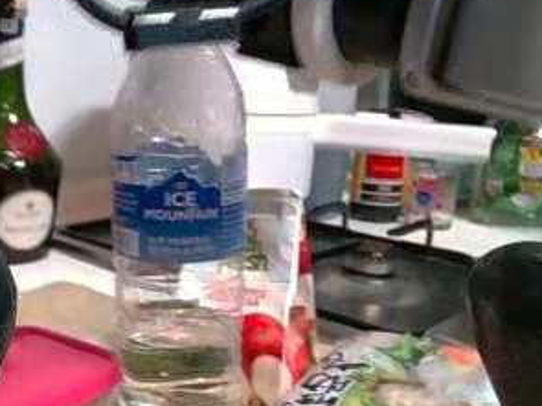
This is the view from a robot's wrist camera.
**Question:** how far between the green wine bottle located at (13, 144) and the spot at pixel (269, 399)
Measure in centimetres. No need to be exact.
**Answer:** 34

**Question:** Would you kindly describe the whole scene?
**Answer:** A clear plastic bottle with a blue Ice Mountain label is in the foreground, with dark gripper or camera parts around the edges of the view. Behind it are a black stovetop, a dark green glass bottle on the left, and various jars and containers on the right. A bright pink item sits at the lower left, and printed food packaging is near the bottom and middle.

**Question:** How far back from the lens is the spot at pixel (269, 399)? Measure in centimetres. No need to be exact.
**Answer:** 39

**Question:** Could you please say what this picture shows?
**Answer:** A clear plastic water bottle with a blue label stands beneath dark gripper hardware, with a cluttered kitchen stove and counter behind it.

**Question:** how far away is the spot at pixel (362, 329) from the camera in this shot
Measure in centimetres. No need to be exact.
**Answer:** 54

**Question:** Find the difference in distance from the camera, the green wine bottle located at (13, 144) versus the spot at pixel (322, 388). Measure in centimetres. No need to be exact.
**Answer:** 23

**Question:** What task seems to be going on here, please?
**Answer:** Possibly handling a water bottle.

